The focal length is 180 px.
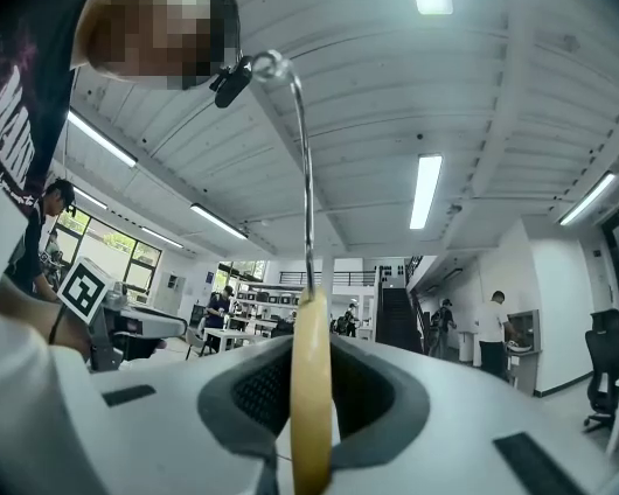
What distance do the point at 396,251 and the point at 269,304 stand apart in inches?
111.73

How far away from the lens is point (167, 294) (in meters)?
4.53

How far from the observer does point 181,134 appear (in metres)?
1.54

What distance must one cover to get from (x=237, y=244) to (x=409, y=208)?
3.96 meters

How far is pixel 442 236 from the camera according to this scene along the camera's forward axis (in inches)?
113.07

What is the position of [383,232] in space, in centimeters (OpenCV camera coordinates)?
(137.6, -27.6, 310.0)

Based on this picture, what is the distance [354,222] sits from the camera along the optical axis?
2.91 meters

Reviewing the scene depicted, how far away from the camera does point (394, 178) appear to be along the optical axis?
187.8 centimetres

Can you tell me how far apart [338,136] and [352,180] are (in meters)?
0.63

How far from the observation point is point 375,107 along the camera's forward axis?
1.19 m

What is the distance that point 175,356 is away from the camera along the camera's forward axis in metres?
2.70

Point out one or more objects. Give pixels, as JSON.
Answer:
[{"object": "wooden clothes hanger", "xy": [310, 422]}]

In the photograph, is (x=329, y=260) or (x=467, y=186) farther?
(x=329, y=260)

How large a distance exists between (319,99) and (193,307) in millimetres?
6486

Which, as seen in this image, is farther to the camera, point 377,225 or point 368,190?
point 377,225

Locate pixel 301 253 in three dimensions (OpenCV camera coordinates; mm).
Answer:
(-186, 156, 4256)

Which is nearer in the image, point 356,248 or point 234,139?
point 234,139

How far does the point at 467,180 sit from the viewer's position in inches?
62.94
